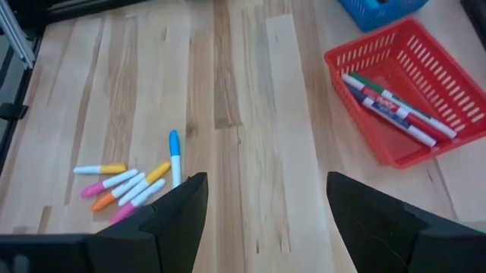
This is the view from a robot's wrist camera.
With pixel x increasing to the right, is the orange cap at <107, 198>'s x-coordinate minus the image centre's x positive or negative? Negative
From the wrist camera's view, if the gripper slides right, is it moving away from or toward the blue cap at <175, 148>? Away from
